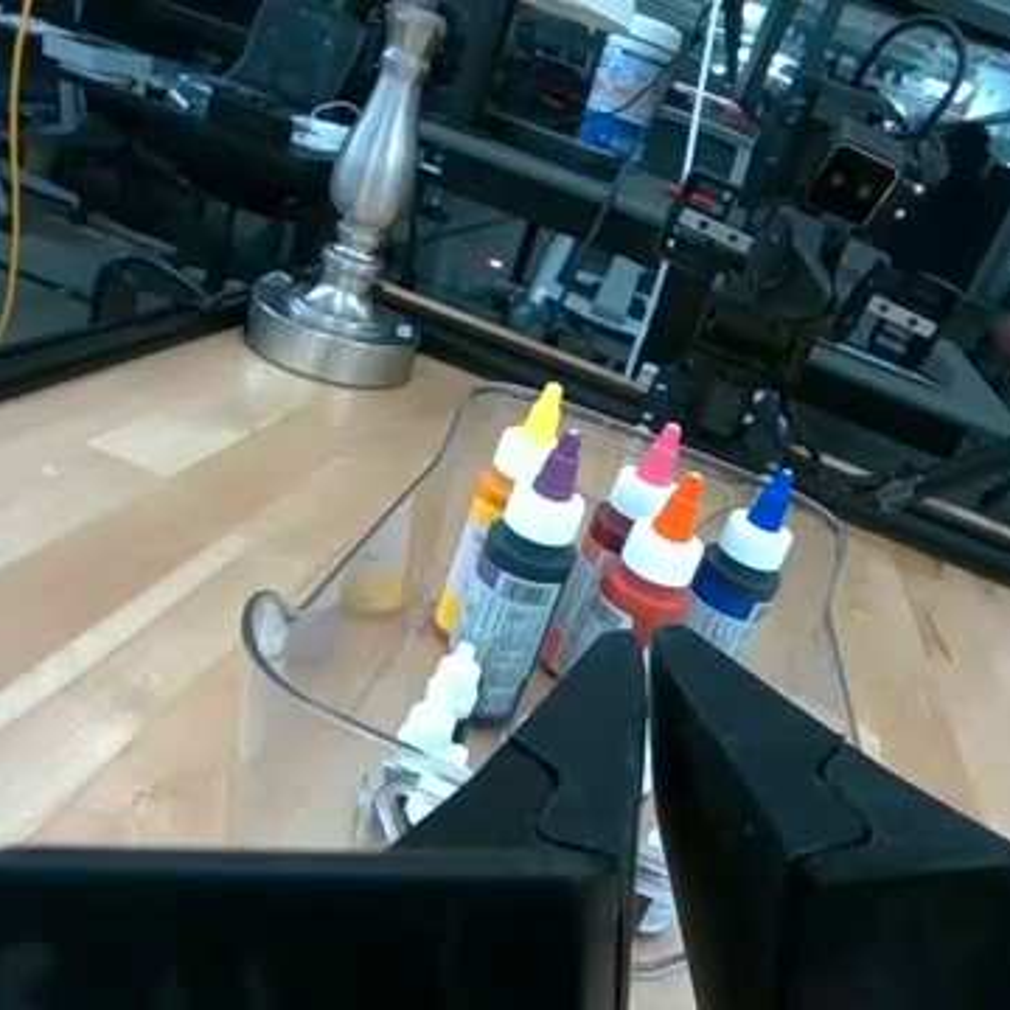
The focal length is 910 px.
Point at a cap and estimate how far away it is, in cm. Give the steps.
Position in the image: (526, 439)
Endpoints: (501, 473), (560, 406)
Apparent size = sqrt((560 - 501)**2 + (473 - 406)**2) = 89 px
Physical size ~ 3.7 cm
Distance from the camera = focal length * physical size / apparent size = 910 * 3.7 / 89 = 37.8 cm
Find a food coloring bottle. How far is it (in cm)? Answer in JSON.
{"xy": [643, 478], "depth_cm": 37.8}
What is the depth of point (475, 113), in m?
1.278
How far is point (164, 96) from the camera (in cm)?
192.1
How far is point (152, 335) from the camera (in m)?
0.589
